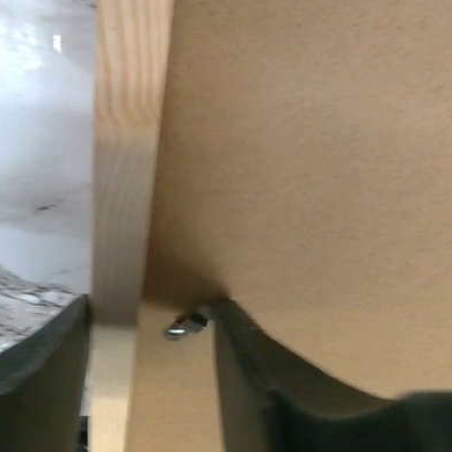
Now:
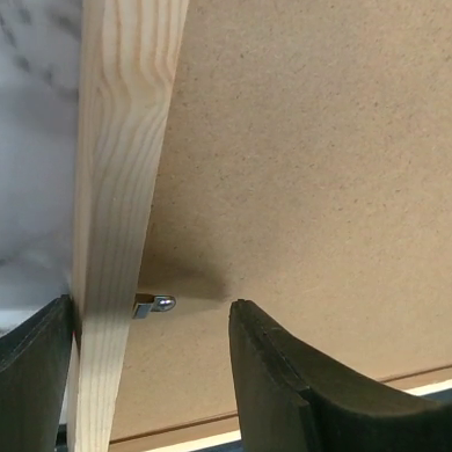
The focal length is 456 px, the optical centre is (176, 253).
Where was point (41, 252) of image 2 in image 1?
[82, 203]
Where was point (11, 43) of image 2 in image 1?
out of view
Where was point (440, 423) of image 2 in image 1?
on the gripper
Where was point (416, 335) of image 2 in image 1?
out of view
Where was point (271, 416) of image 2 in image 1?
on the gripper
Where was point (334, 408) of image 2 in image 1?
on the gripper
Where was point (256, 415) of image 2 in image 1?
on the gripper
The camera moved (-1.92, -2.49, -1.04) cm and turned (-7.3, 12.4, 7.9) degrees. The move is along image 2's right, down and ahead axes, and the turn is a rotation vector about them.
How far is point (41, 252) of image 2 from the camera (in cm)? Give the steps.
Same point in image 1: (82, 203)
Lens distortion: small
Without the rotation = (82, 203) rotated by (7.3, -12.4, -7.9) degrees = (-42, 159)
Disparity in y = 159 − 252 = -93 px
Pixels from centre = 159 − 253 = -94 px
Depth = (focal length × move down − pixels from centre × move ahead) ÷ disparity = (456 × (-2.49) − (-94) × (-1.04)) ÷ (-93) = (-1135.44 − 97.76) ÷ (-93) = -1233.2 ÷ (-93) = 13.3 cm
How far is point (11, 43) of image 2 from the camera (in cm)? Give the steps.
Same point in image 1: out of view, so can't triangulate
Estimated depth ≈ 9.1 cm
